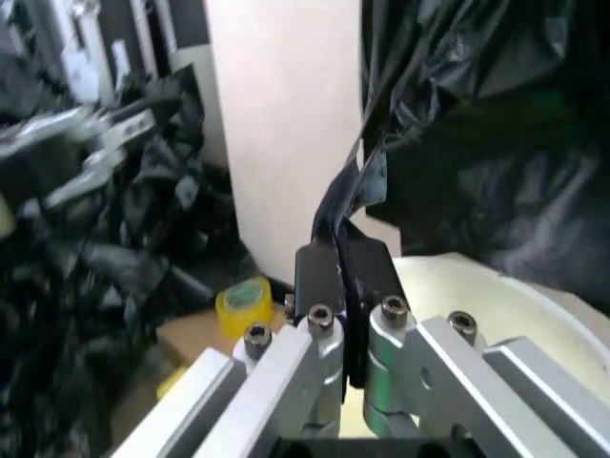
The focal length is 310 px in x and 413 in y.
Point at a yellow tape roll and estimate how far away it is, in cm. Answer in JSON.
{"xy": [244, 304], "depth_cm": 69.9}
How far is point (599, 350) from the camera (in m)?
0.247
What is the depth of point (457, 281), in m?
0.359
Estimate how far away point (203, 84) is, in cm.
100.2
